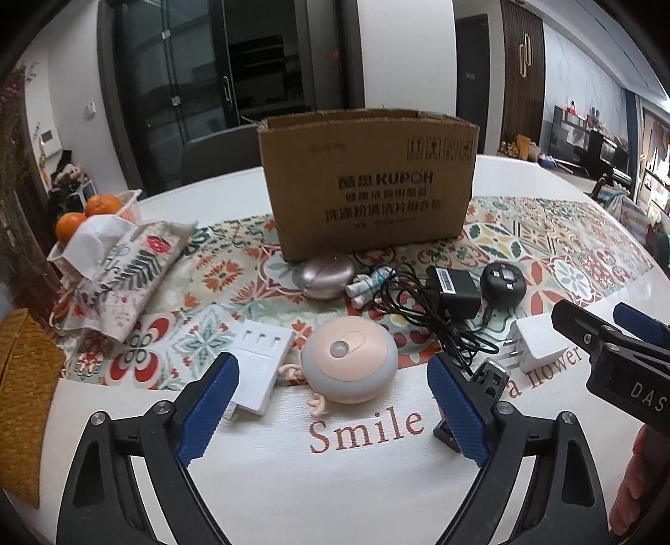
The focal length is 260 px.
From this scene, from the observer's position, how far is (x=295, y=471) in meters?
0.14

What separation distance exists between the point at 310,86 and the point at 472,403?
1.75 meters

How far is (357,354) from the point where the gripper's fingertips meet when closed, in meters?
0.04

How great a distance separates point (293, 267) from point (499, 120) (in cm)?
296.2

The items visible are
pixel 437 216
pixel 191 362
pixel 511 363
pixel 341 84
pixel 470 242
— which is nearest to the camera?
pixel 511 363

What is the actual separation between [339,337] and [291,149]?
0.519 feet

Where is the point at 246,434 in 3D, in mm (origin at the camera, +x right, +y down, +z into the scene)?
(-63, 110, 159)

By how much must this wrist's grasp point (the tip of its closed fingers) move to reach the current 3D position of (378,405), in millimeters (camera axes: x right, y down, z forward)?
(34, 53, 41)

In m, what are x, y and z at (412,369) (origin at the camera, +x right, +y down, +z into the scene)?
(0.063, 0.067, 0.189)

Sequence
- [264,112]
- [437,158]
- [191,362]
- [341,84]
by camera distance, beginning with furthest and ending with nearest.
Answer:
1. [264,112]
2. [341,84]
3. [437,158]
4. [191,362]

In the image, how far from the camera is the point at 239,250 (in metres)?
0.33

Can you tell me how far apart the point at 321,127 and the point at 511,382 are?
0.27m

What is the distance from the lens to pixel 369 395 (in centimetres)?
16.0

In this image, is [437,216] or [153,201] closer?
[437,216]

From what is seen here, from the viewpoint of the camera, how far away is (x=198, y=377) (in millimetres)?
194

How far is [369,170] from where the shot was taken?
0.742 ft

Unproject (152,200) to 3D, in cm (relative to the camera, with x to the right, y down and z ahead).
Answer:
(-50.6, -23.8, 56.9)

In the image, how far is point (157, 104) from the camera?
100.9cm

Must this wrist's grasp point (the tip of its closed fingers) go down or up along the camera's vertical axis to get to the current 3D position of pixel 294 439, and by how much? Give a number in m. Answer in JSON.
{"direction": "down", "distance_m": 0.074}

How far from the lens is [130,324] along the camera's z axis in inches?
8.31

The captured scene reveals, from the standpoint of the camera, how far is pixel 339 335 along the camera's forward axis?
18.0 centimetres

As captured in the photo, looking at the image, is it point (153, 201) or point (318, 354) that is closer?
point (318, 354)

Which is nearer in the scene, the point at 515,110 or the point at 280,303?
the point at 280,303

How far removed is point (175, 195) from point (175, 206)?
9.5 centimetres

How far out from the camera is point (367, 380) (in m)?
0.16

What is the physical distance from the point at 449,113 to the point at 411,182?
150.8cm

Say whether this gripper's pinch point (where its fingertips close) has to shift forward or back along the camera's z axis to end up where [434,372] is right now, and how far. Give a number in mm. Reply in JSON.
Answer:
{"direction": "back", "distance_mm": 27}
